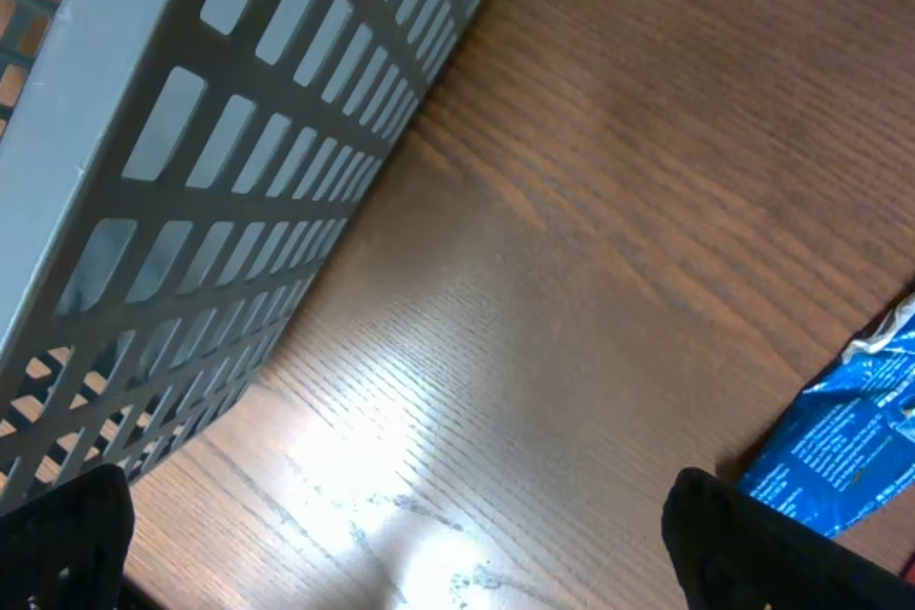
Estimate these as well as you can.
The approach-axis offset between the TCP and the blue packet at pixel 851,446 is 5.7 in.
For alignment with the blue packet at pixel 851,446, the direction of travel is right.
